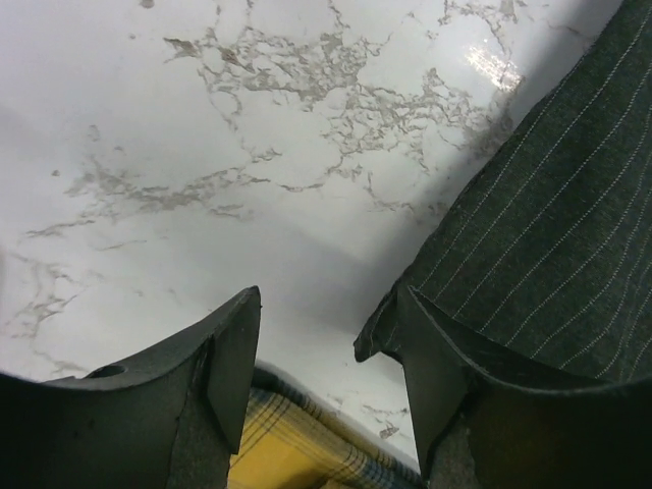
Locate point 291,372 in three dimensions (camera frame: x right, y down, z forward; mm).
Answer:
(-20, 62, 196)

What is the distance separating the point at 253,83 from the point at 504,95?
0.098 m

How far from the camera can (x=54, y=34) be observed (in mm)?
151

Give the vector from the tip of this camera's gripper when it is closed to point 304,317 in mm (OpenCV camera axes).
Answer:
(-11, 15, 37)

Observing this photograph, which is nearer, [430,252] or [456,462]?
[456,462]

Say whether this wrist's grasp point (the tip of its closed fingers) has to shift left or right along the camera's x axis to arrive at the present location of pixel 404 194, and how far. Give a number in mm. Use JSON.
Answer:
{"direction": "right", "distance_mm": 32}

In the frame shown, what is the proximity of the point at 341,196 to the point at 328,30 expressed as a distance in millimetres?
63

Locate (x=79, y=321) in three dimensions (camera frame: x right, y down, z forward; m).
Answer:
(-0.121, 0.036, 0.190)

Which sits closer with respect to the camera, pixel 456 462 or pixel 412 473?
pixel 456 462

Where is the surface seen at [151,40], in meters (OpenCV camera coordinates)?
(-0.069, -0.079, 0.151)

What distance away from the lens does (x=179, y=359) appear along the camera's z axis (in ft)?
0.266

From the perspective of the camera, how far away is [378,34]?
0.149 m

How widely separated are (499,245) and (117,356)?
0.185 m

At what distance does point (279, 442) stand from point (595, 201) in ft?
0.551

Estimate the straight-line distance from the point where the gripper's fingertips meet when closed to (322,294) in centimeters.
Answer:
3.4

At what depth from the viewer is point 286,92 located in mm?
156

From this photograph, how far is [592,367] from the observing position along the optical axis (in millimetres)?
166

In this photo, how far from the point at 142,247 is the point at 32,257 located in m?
0.052

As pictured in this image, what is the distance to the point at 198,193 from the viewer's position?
0.555 ft

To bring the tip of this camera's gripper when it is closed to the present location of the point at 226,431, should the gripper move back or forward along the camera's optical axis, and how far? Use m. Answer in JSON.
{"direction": "back", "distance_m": 0.047}

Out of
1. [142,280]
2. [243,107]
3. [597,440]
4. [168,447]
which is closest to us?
[597,440]

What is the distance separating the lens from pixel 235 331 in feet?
0.364

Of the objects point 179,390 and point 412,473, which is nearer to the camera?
point 179,390

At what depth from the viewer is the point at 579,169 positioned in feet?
0.498

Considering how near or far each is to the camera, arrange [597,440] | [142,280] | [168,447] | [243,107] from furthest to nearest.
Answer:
[142,280] → [243,107] → [168,447] → [597,440]

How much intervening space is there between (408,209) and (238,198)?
7.2cm

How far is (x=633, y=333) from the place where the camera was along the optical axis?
0.173 metres
